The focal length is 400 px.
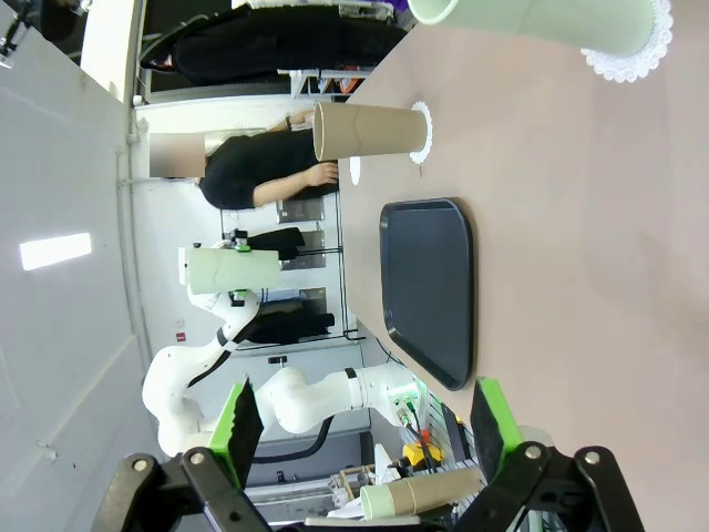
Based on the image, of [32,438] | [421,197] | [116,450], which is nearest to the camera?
[421,197]

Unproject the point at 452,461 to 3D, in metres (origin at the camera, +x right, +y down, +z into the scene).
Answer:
(0.228, 0.456, 0.903)

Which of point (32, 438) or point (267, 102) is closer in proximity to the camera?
point (32, 438)

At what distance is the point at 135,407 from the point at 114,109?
9.817ft

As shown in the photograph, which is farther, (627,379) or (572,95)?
(572,95)

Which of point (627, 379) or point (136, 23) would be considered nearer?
point (627, 379)

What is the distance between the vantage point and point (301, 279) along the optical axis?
432.5cm

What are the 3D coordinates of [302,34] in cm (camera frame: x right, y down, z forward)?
(-31.8, -134.9, 195.3)

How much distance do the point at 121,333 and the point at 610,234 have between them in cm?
401.7

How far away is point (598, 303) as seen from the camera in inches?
11.19

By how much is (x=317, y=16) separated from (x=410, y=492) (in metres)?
2.279

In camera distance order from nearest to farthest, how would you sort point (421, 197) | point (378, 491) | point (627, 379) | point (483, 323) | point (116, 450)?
point (627, 379)
point (483, 323)
point (421, 197)
point (378, 491)
point (116, 450)

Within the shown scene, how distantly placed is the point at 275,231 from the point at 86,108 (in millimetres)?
2302

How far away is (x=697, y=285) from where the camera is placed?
0.190 m

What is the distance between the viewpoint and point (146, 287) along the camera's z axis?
3.926 meters

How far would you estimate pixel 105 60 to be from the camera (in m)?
3.224

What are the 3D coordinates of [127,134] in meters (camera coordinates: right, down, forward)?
(-2.510, -1.535, 3.662)

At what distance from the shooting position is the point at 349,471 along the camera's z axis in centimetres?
357.5

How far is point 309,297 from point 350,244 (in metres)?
3.260

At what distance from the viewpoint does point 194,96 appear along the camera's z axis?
389.3cm

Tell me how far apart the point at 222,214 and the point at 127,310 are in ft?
4.650

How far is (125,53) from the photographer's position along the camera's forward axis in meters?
3.272

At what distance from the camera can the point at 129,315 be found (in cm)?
362.6
